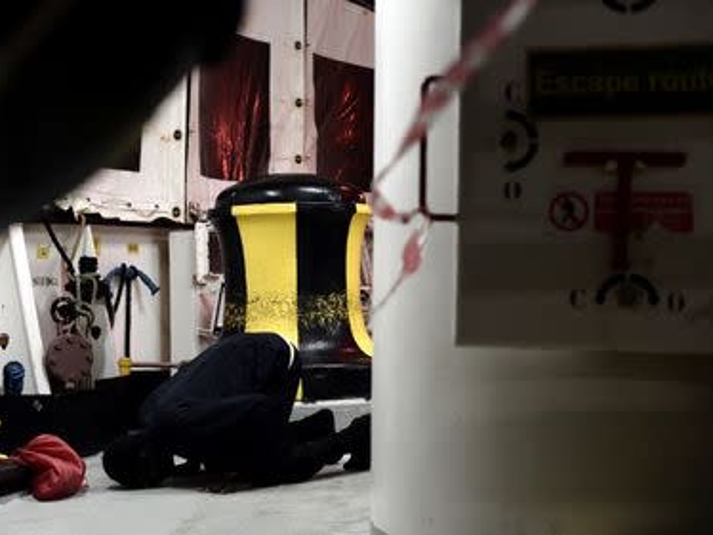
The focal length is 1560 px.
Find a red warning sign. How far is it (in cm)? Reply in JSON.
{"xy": [647, 212], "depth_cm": 412.9}
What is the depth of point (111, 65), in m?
2.88
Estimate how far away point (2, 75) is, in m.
2.82
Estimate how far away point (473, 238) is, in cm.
414.5
